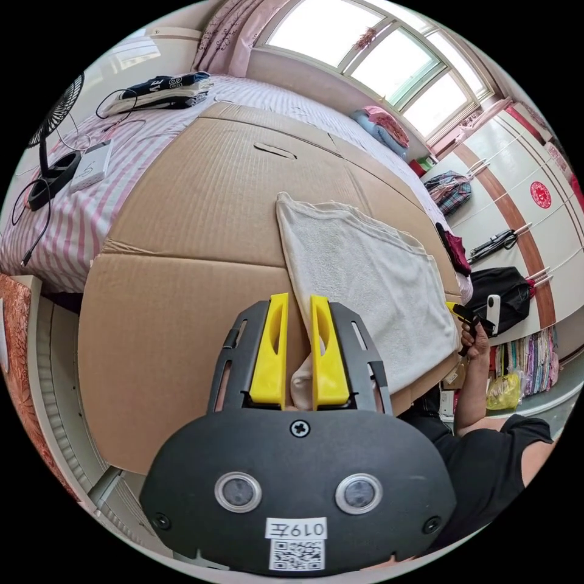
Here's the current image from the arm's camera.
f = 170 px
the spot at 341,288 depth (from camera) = 31.6 cm
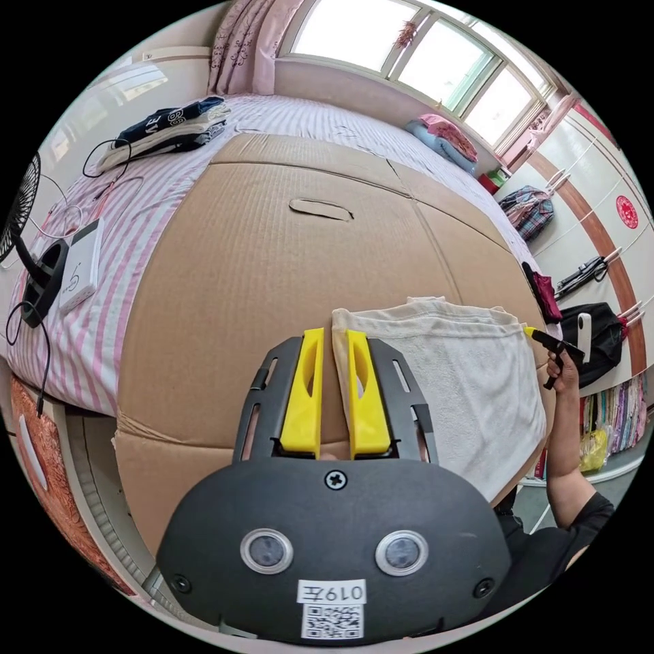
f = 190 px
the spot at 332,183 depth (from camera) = 43.2 cm
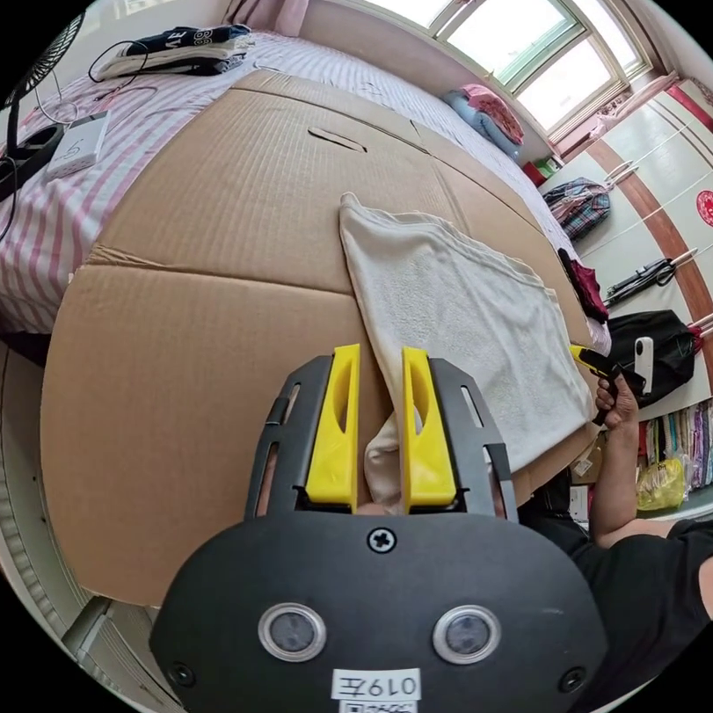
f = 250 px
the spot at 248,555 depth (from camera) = 4.5 cm
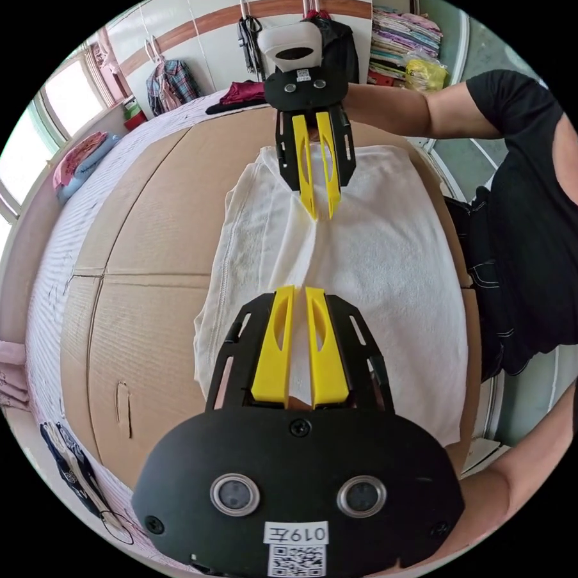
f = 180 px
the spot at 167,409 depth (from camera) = 25.2 cm
